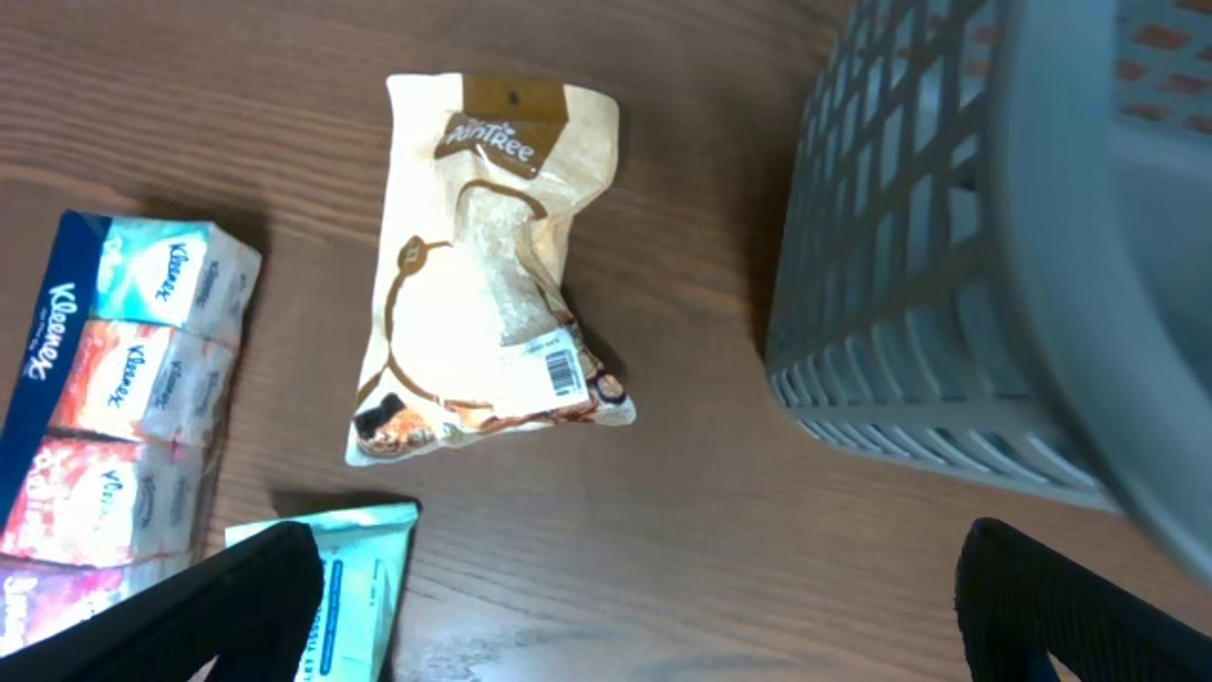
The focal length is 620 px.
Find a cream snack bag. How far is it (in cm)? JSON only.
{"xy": [481, 368], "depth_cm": 32.4}
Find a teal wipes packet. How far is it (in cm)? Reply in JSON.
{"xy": [364, 537], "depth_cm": 30.8}
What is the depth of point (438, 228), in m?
0.34
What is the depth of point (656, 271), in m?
0.37
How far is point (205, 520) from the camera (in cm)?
32.4
